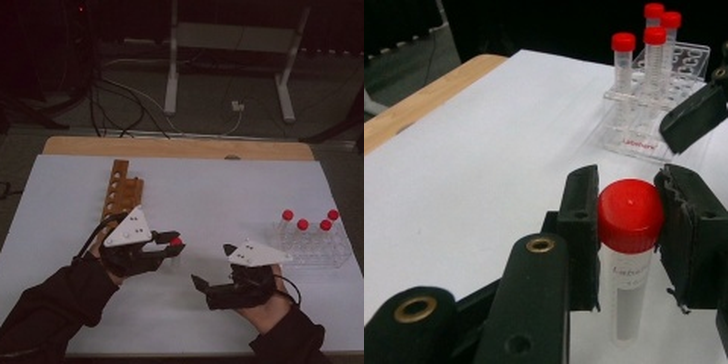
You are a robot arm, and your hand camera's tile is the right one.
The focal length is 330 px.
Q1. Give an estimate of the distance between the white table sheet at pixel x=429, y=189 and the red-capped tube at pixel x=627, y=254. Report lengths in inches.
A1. Straight line: 12.5 in.

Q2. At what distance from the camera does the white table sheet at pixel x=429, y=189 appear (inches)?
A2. It's 14.6 in away.

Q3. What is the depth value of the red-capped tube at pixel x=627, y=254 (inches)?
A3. The camera is 3.5 in from the red-capped tube at pixel x=627, y=254.

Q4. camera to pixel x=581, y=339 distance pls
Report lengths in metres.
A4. 0.234 m, roughly.

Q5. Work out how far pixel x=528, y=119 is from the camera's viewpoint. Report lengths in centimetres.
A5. The depth is 44.7 cm.

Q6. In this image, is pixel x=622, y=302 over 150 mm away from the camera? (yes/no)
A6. No.

